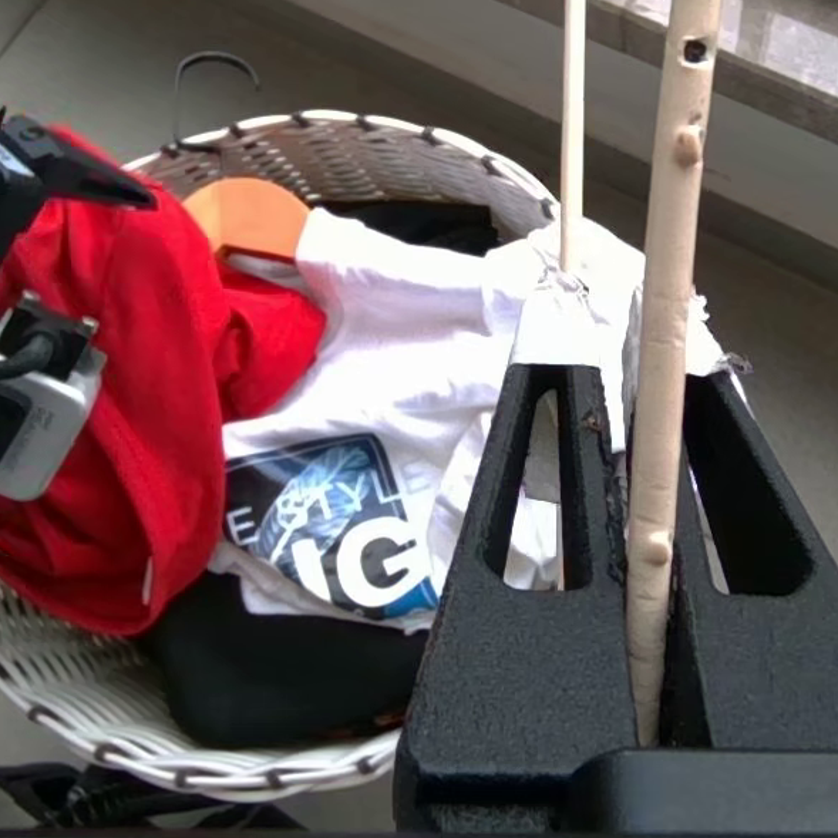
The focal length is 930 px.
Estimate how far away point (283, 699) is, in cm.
43.5
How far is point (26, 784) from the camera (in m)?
0.522
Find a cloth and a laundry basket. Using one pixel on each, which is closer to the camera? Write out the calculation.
Cloth: at (276, 679), depth ≈ 43.8 cm
Laundry basket: at (339, 157), depth ≈ 52.7 cm
Comparison: 43.8 < 52.7
Closer: cloth
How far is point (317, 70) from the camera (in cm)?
92.0
